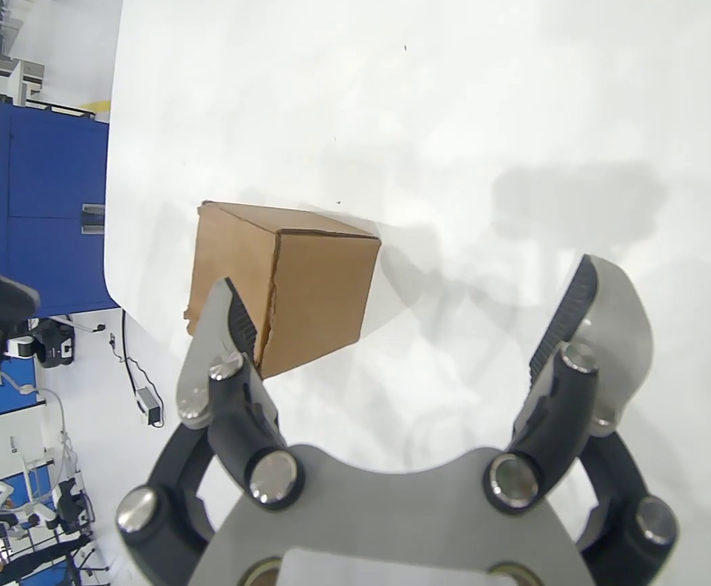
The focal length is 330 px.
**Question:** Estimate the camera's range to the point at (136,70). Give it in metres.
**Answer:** 0.472 m

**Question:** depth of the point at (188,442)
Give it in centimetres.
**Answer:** 8.2 cm

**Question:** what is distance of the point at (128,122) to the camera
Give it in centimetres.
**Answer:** 49.9 cm

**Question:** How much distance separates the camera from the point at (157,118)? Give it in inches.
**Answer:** 16.9 in

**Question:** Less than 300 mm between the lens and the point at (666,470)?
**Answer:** Yep

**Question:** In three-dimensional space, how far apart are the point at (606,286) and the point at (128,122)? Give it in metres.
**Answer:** 0.650 m

